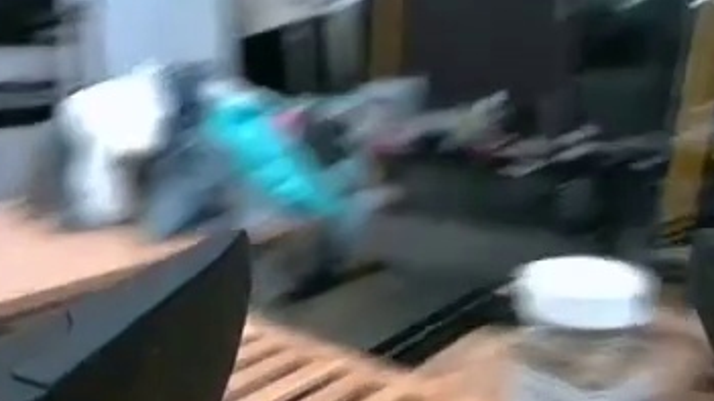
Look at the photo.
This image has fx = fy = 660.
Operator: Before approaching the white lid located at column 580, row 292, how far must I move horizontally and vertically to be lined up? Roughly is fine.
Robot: right by 2 in / down by 3 in
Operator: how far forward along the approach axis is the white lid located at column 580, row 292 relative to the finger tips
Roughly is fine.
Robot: 5 in
